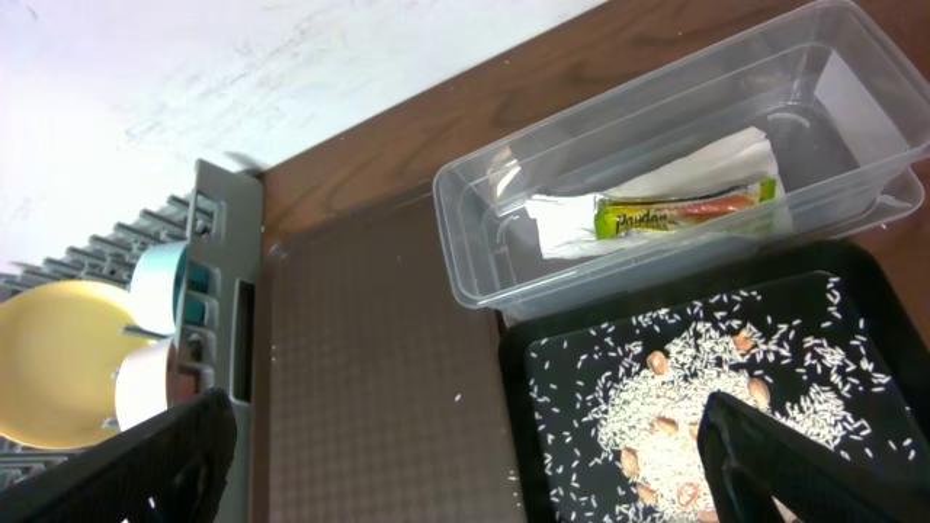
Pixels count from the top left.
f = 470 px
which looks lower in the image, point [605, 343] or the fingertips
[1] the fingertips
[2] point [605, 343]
[1] the fingertips

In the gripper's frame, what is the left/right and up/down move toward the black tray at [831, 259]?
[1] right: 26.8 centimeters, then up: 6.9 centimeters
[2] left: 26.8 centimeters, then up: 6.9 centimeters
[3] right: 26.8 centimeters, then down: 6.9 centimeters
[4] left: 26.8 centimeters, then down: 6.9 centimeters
[3] right: 26.8 centimeters, then down: 6.9 centimeters

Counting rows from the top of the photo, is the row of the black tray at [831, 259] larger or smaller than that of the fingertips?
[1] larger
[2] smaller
[2] smaller

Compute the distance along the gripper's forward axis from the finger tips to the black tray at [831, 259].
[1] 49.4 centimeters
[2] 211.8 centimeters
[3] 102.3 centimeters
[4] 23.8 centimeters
[4] 23.8 centimeters

